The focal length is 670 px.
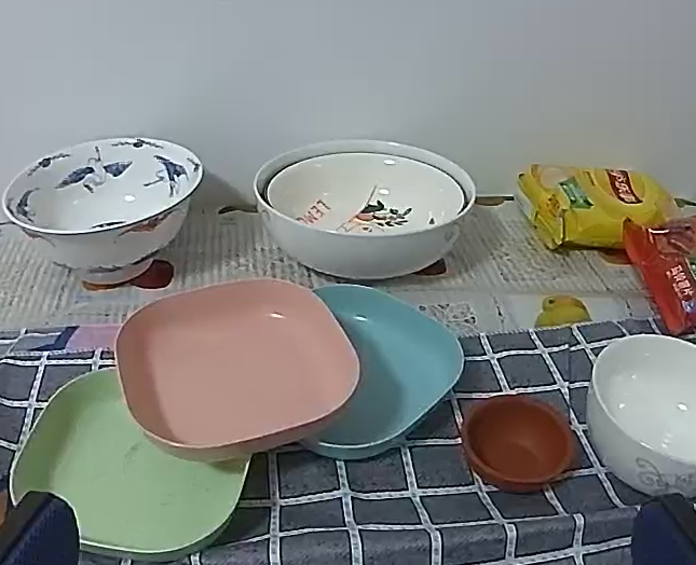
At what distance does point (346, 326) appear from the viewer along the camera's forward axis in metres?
0.508

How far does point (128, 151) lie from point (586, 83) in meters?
0.493

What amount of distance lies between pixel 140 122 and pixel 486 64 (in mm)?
358

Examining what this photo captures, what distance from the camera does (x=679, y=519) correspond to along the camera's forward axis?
0.094 m

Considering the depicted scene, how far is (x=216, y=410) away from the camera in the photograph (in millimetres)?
400

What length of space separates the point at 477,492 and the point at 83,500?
0.245 m

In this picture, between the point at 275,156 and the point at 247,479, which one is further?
the point at 275,156

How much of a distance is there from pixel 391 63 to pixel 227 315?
0.333m

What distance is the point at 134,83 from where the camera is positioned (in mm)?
611

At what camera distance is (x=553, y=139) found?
2.350ft

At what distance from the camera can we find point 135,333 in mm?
427

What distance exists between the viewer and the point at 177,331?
1.462 ft

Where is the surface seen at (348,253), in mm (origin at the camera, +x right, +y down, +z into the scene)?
(0, -22, 525)

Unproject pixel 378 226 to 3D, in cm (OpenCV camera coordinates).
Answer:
(2.9, -5.3, 63.1)

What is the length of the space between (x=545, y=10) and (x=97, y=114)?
1.545ft

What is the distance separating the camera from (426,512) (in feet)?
1.211

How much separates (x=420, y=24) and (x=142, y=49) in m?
0.273

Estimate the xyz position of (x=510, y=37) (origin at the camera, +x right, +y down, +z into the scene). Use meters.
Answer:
(0.168, -0.257, 0.646)

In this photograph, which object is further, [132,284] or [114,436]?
[132,284]

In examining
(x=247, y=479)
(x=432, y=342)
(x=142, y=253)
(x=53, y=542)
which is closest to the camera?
(x=53, y=542)

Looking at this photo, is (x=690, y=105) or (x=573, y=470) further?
(x=690, y=105)

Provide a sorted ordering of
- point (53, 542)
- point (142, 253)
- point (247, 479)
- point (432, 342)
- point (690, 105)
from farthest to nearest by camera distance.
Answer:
point (690, 105), point (142, 253), point (432, 342), point (247, 479), point (53, 542)

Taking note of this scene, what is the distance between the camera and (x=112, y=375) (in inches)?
16.90
